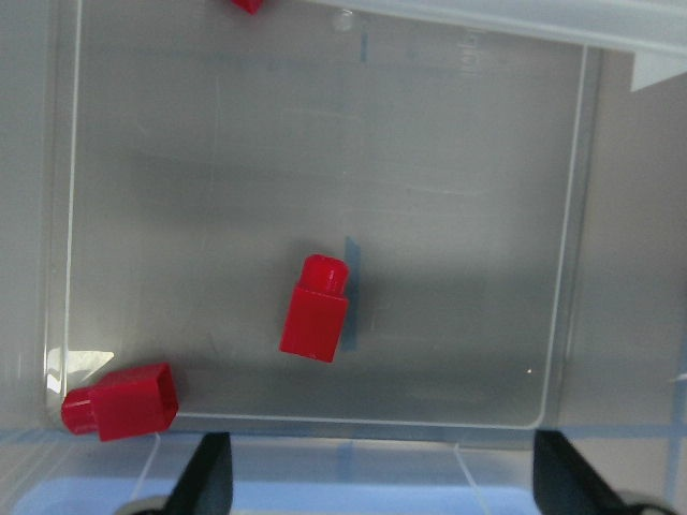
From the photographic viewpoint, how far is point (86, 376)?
0.299m

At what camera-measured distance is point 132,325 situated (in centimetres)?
29.9

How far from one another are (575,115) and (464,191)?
0.087 meters

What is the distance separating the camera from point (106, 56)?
0.283 meters

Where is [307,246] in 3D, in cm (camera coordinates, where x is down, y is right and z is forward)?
(-0.7, -2.5, 30.7)

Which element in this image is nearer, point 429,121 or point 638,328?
point 429,121

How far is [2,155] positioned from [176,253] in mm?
109

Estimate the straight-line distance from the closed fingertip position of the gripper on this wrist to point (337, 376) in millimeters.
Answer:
158

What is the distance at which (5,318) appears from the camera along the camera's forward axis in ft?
0.946

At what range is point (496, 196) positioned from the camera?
31.6 cm

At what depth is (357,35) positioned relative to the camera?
297mm

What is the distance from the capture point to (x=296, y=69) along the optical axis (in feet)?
0.969

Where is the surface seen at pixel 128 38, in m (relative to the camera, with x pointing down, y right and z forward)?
(-0.125, -0.126, 0.283)

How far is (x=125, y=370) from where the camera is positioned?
0.974 feet

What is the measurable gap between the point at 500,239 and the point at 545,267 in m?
0.036

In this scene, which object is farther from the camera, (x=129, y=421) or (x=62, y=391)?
(x=62, y=391)

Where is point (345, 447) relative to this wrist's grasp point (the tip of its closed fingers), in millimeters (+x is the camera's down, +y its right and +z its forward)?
(64, -14, 156)

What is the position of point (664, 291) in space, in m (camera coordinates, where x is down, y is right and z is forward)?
(0.023, 0.214, 0.334)

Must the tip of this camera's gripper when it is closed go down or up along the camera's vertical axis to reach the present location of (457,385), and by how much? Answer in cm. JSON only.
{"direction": "down", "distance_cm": 2.6}

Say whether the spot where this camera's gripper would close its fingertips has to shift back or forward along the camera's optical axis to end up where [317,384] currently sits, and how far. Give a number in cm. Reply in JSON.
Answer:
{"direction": "forward", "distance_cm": 15.5}

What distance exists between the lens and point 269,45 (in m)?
0.292

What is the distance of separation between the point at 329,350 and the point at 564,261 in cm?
16.5

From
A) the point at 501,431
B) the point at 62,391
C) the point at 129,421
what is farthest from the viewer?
the point at 501,431

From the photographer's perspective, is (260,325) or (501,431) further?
(501,431)

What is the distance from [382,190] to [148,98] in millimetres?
148

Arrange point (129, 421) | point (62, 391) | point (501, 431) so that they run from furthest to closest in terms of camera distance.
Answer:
point (501, 431) → point (62, 391) → point (129, 421)

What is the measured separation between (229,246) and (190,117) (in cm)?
7.9
